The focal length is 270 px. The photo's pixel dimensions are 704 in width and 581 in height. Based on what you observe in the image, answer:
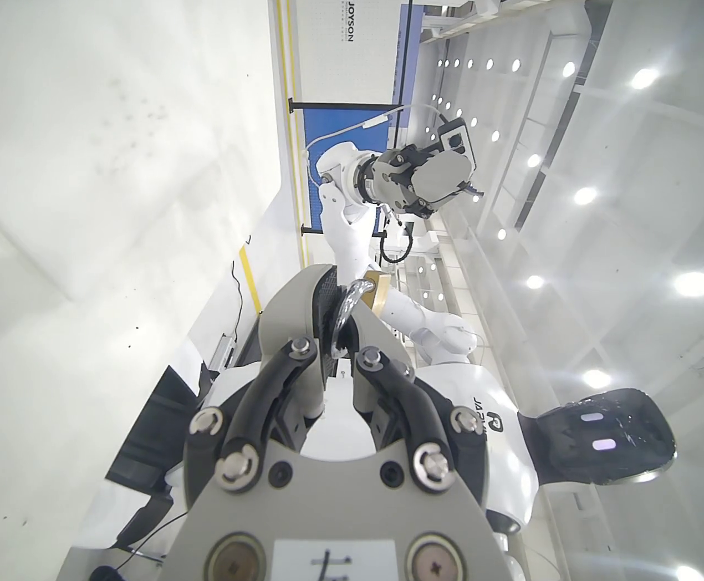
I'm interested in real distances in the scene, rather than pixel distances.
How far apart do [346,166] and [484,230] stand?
304.48 inches

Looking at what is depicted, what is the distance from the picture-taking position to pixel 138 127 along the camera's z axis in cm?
24.9

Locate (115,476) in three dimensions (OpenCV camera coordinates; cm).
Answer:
(-62.8, 49.4, 62.7)

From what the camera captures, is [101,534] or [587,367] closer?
[101,534]

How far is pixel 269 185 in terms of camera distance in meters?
0.688

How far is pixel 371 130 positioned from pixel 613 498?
6.045 metres

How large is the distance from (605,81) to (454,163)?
26.523 ft

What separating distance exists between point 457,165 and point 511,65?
935.8 cm

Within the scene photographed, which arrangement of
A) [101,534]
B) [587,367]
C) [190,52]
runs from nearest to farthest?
[190,52]
[101,534]
[587,367]

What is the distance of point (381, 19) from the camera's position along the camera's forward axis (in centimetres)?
227.8

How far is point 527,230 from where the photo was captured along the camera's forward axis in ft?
20.851

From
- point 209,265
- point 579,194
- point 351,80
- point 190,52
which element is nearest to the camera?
point 190,52

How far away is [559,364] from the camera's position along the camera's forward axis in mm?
5250

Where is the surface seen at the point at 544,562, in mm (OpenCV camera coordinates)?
(3166, 4446, 3903)

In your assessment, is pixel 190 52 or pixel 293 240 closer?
pixel 190 52

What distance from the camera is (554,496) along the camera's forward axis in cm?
422.2

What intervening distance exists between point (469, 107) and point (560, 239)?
4.977 meters

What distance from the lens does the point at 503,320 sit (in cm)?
634.7

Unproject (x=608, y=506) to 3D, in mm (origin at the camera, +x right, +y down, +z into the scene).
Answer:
(3790, 3186, 3529)

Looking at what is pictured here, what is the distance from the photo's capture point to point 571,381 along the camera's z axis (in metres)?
4.993

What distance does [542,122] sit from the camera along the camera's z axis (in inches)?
234.82

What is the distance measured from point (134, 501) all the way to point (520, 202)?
792.4 cm

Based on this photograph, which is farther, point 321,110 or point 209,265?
point 321,110
